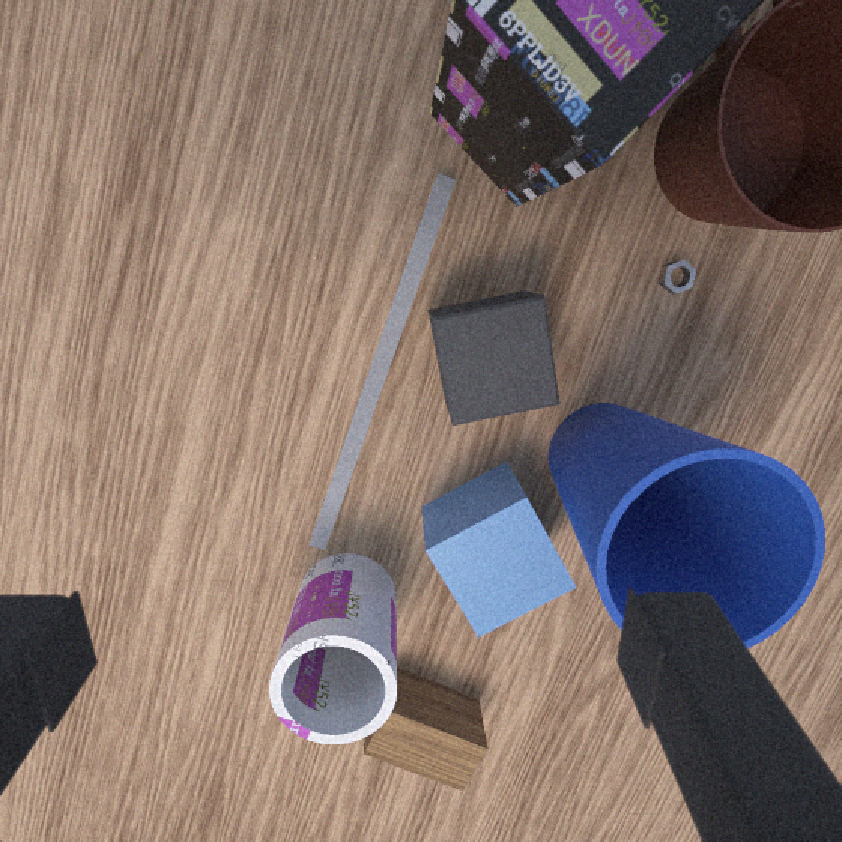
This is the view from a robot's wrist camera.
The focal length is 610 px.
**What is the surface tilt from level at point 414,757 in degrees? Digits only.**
0

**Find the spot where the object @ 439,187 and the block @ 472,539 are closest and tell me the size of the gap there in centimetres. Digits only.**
3.7

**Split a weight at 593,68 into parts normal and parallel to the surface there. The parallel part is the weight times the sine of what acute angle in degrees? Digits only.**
0

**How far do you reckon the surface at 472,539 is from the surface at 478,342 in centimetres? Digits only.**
7.9

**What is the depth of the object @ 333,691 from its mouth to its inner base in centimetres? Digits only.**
6.6

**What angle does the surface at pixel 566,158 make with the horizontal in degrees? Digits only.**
90

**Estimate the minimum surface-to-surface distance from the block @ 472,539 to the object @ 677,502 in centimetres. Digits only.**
1.1

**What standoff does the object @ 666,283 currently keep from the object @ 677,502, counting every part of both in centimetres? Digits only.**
5.3

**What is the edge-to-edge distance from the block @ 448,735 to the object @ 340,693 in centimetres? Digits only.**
1.8

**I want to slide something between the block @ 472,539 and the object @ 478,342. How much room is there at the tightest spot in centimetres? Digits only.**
3.4

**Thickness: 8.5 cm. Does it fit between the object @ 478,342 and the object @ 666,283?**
No.

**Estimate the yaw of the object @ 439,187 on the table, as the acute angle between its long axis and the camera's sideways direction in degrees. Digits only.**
70

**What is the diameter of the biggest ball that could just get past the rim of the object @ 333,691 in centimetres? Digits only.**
4.0

